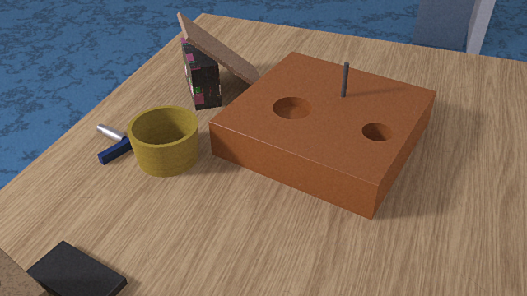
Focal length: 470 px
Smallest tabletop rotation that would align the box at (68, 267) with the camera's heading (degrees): 58 degrees
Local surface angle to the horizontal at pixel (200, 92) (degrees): 90 degrees
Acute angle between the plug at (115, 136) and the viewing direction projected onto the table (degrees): 55 degrees
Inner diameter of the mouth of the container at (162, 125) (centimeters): 6.9 cm
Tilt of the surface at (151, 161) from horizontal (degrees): 85 degrees
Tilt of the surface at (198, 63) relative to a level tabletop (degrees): 1 degree
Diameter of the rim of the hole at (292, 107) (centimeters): 4.6 cm
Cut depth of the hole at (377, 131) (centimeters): 2.0 cm
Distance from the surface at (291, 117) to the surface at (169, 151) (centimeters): 15.0 cm
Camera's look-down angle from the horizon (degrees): 39 degrees
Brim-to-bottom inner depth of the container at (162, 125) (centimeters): 4.3 cm
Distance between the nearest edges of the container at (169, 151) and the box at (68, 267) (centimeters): 11.7 cm
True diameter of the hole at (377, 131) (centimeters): 3.3 cm
